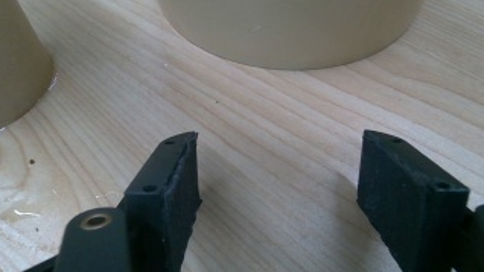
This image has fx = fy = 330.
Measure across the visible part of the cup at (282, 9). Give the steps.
Physical size ≈ 10.8 cm
Edge pixels: (162, 9), (417, 9)
Size in the image = 417 - 162 = 255 px
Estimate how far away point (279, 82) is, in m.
0.14
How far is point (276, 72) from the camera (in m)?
0.14
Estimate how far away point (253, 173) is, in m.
0.11
